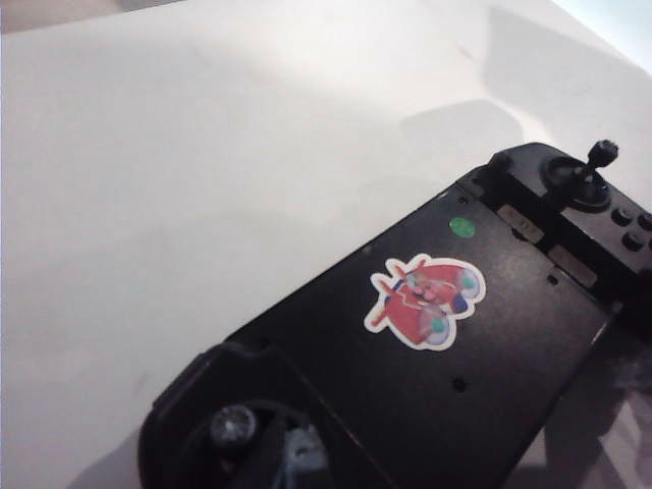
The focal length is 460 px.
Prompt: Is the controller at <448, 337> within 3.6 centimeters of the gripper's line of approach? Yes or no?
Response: no

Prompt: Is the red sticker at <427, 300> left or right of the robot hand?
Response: Right, judging by the image.

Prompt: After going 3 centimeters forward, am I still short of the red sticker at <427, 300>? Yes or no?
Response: yes

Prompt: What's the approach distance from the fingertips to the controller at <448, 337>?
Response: It's 0.052 meters.

